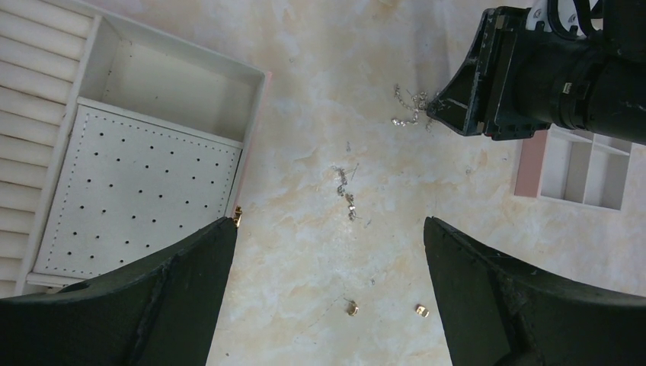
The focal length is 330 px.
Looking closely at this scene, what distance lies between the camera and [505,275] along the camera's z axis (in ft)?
0.268

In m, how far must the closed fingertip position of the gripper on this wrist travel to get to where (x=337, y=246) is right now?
0.191

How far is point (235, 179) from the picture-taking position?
21.8 cm

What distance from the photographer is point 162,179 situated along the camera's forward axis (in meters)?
0.209

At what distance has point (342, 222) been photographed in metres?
0.335

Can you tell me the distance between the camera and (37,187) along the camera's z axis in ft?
0.634

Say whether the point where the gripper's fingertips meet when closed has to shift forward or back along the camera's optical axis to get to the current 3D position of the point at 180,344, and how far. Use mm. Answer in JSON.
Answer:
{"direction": "back", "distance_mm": 53}

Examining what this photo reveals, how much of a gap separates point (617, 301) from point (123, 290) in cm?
9.6

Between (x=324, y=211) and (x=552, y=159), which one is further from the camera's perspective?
(x=552, y=159)

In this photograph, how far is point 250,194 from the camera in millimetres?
302

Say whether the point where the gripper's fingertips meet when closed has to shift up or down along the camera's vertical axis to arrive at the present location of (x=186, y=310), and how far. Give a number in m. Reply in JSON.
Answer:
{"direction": "down", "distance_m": 0.020}

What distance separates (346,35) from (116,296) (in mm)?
312

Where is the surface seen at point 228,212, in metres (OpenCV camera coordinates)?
(-0.066, 0.019, 0.219)

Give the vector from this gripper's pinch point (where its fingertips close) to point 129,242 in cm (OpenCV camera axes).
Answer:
(-12.5, 1.8, 5.5)

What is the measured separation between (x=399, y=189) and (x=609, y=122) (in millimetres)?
188

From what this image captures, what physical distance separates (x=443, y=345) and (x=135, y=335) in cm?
39.8

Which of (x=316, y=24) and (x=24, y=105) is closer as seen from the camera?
(x=24, y=105)

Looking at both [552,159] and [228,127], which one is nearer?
[228,127]

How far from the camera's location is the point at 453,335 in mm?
113

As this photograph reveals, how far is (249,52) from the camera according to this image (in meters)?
0.293

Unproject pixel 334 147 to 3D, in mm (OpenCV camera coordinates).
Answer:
(6, -35, 327)

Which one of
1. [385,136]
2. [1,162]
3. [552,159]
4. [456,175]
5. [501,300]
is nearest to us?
[501,300]

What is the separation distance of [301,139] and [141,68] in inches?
5.57

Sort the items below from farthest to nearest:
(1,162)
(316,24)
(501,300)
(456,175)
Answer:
(456,175) > (316,24) > (1,162) > (501,300)

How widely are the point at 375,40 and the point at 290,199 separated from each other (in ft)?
0.595

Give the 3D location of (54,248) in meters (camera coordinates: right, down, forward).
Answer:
(-0.161, 0.039, 0.191)

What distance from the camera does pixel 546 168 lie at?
1.392ft
